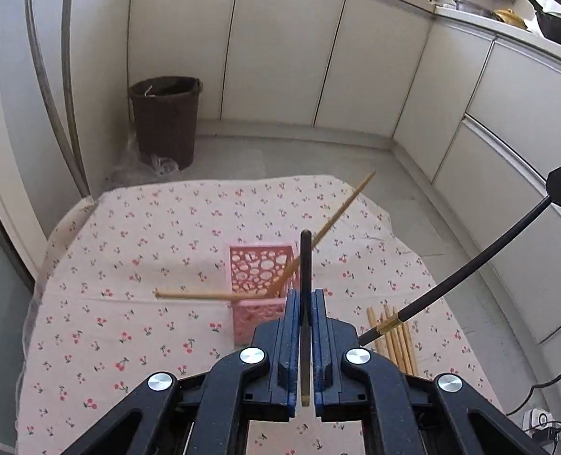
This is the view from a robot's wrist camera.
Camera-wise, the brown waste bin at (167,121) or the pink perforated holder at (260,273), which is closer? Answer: the pink perforated holder
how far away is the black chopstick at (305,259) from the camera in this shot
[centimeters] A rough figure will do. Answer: approximately 13 centimeters
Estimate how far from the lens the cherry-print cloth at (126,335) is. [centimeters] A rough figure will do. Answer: approximately 31 centimeters
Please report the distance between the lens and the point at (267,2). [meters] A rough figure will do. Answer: approximately 0.83 meters
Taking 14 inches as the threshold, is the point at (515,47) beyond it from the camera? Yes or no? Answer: yes
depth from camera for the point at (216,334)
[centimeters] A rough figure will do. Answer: approximately 33 centimeters
